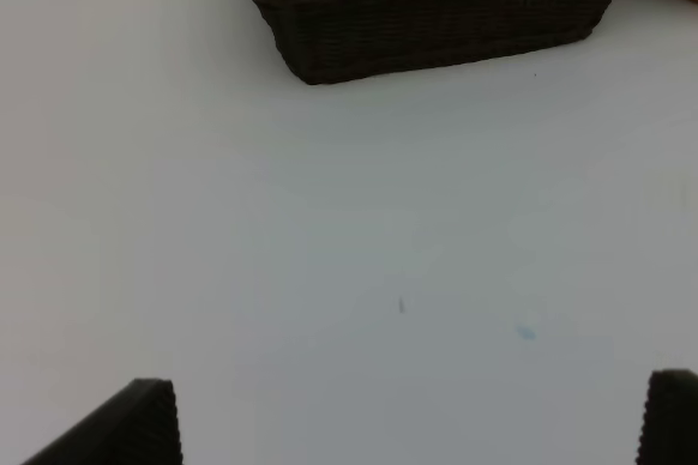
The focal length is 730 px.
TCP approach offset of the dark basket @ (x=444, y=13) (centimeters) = 41.6
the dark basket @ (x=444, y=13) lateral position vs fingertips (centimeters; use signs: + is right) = 3.6
